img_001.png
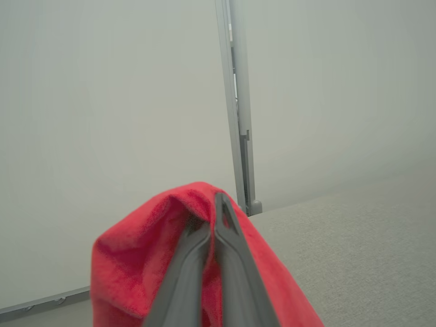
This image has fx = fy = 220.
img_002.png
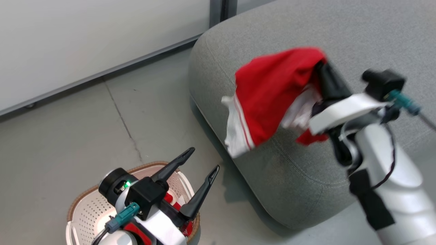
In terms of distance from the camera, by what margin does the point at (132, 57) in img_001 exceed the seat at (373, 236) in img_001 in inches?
7.4 inches more distance.

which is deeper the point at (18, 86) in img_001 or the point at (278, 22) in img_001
The point at (278, 22) in img_001, by depth.

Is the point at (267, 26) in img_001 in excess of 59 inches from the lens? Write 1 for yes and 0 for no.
0

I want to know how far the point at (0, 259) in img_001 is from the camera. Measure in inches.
24.1 inches from the camera.

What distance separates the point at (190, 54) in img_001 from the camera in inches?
Roughly 24.2 inches from the viewpoint.

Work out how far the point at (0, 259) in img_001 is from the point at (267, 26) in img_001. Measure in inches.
Roughly 41.0 inches in a straight line.

